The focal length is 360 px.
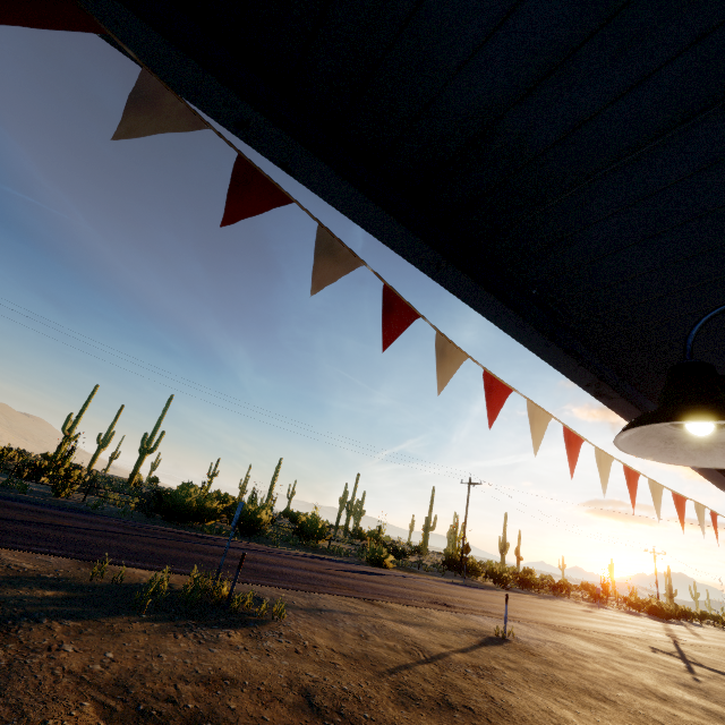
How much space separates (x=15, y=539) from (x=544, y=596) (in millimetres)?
37629

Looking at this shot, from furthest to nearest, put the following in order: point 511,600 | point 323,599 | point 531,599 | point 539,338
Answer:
point 531,599 → point 511,600 → point 323,599 → point 539,338

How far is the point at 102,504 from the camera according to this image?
1636 centimetres

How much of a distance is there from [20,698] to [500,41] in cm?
588

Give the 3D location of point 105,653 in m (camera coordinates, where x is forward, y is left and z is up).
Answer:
(4.23, 2.99, -3.39)

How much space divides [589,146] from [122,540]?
1295 cm

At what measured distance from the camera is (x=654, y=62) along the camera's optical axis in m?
1.64

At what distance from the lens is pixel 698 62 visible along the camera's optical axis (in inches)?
63.1

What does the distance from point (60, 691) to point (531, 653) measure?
1061cm

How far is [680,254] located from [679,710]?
11148 millimetres

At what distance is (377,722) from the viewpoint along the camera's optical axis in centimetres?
430

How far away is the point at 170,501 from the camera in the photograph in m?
17.6

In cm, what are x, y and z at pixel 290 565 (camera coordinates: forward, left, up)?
(1313, 261, -737)

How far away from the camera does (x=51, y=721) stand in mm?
2971

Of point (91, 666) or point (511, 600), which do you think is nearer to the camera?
point (91, 666)

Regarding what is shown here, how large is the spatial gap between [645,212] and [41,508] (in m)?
17.2

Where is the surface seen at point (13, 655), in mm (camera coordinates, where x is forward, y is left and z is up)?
(3699, 3566, -2988)

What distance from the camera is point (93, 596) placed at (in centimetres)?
581

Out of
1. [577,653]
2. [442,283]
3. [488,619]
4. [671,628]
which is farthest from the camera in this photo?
[671,628]

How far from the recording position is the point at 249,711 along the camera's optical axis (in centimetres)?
381

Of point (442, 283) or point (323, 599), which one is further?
point (323, 599)

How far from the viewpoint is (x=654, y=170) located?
2035mm

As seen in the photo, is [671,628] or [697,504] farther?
[671,628]
